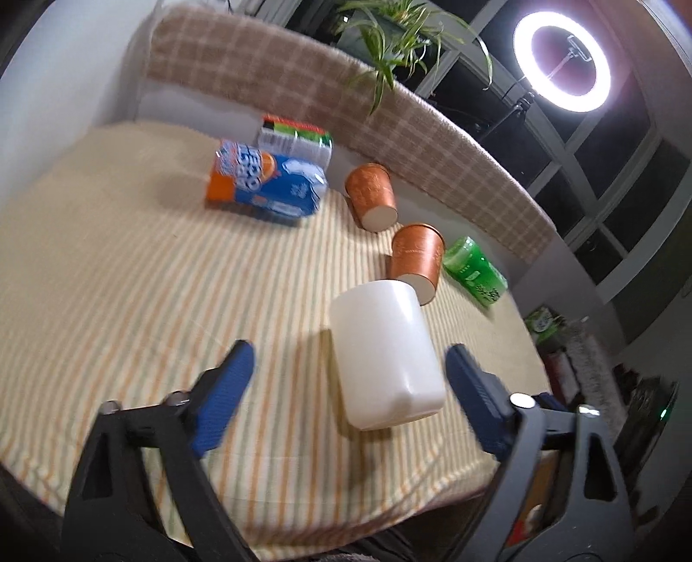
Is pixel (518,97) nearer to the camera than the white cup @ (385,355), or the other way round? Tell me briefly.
Of the white cup @ (385,355) and pixel (518,97), the shallower in depth is the white cup @ (385,355).
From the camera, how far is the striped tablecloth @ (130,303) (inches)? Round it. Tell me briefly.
The striped tablecloth @ (130,303) appears at a camera distance of 6 inches.
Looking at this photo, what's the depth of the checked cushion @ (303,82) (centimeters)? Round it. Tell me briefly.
From the viewpoint of this photo, the checked cushion @ (303,82) is 31 centimeters away.
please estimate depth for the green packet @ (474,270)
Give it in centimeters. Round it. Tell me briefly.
The green packet @ (474,270) lies at roughly 40 centimeters from the camera.
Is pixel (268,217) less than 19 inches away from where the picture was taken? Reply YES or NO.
YES.
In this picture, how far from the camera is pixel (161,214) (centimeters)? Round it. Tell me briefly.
Along the camera's viewing axis, pixel (161,214) is 20 centimeters out.
